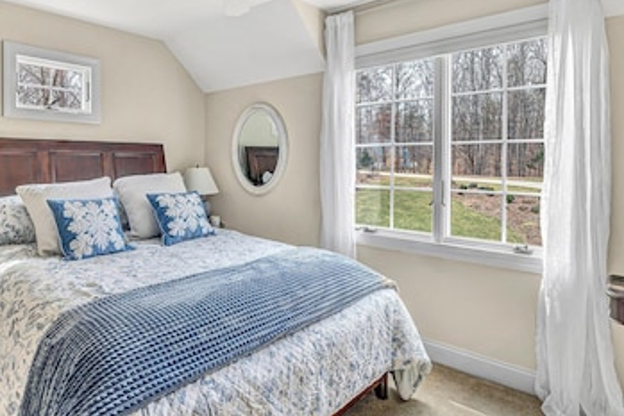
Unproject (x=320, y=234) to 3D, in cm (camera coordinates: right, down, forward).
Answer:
(4, 20, 366)

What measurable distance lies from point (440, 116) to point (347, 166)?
2.45 ft

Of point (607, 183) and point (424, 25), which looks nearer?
point (607, 183)

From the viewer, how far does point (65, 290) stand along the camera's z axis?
73.9 inches

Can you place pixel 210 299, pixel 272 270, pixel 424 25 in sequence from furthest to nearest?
pixel 424 25 → pixel 272 270 → pixel 210 299

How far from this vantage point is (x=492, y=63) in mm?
2892

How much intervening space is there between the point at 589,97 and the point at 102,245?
9.29 ft

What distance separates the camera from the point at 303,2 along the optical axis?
3208 mm

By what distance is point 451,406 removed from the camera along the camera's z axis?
2.68 m

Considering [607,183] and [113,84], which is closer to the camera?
[607,183]

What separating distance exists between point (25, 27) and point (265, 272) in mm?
2751

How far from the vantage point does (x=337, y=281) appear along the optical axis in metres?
2.33

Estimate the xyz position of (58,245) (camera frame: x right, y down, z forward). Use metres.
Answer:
(-1.57, 0.22, 2.52)

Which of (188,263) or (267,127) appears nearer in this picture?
(188,263)

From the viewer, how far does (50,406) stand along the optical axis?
1.38 meters

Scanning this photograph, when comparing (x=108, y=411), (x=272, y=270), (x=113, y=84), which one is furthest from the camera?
(x=113, y=84)

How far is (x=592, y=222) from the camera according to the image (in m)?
2.49

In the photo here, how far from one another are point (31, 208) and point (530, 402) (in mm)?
3183

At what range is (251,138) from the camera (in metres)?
4.10

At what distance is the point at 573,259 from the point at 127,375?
7.50 ft

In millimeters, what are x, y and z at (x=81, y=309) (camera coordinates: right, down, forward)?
(-920, 396, 1655)

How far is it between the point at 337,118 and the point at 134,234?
177 centimetres

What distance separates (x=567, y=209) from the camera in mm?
2551
